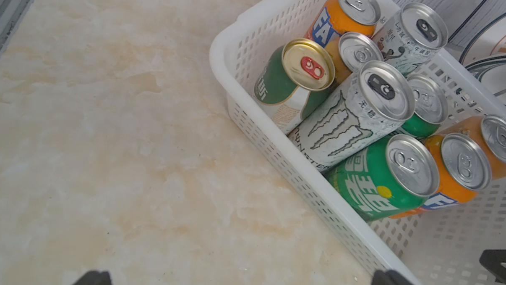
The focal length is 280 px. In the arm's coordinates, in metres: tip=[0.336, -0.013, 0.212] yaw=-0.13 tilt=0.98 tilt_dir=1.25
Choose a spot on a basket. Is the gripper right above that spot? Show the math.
Basket: at (431, 246)
Going straight down, the gripper lands at: (173, 273)
Error right in the image ~ 0.284 m
Error up in the image ~ 0.026 m
Image right, in the arm's axes = (cos(yaw), sin(yaw)) = (cos(-0.13), sin(-0.13)) = (0.992, -0.130)
Image up, in the arm's axes = (-sin(yaw), cos(yaw)) = (0.130, 0.992)
Move = error right * image right + error up * image up = 0.284 * (0.992, -0.130) + 0.026 * (0.130, 0.992) = (0.285, -0.011) m
Goal = tip + move = (0.336, -0.013) + (0.285, -0.011) = (0.621, -0.024) m
Distance to move = sqrt(0.285**2 + (-0.011)**2) = 0.285 m
Lined up (within 0.02 m)? 0.285 >= 0.02, so no
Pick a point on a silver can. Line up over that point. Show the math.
Silver can: at (367, 107)
Going straight down, the gripper lands at: (173, 273)
Error right in the image ~ 0.133 m
Error up in the image ~ 0.112 m
Image right, in the arm's axes = (cos(yaw), sin(yaw)) = (cos(-0.13), sin(-0.13)) = (0.992, -0.130)
Image up, in the arm's axes = (-sin(yaw), cos(yaw)) = (0.130, 0.992)
Move = error right * image right + error up * image up = 0.133 * (0.992, -0.130) + 0.112 * (0.130, 0.992) = (0.146, 0.094) m
Goal = tip + move = (0.336, -0.013) + (0.146, 0.094) = (0.482, 0.081) m
Distance to move = sqrt(0.146**2 + 0.094**2) = 0.174 m
Already lined up (within 0.02 m)? 0.174 >= 0.02, so no
